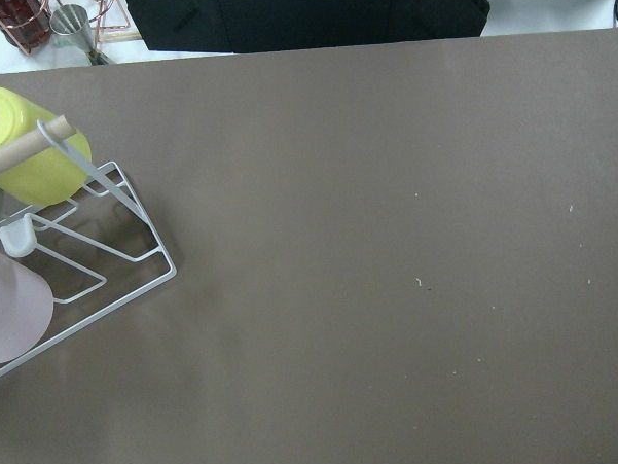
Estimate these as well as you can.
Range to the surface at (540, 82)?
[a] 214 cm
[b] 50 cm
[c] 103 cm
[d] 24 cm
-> b
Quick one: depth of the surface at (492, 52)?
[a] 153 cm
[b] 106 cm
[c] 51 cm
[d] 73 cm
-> c
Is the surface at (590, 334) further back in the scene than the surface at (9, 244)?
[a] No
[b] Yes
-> b
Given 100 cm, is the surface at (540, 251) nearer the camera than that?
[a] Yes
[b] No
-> a
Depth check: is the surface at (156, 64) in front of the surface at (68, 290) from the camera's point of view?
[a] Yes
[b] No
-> b
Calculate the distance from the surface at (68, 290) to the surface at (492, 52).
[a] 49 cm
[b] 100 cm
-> a
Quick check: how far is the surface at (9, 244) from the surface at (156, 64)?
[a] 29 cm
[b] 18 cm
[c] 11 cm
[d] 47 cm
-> a
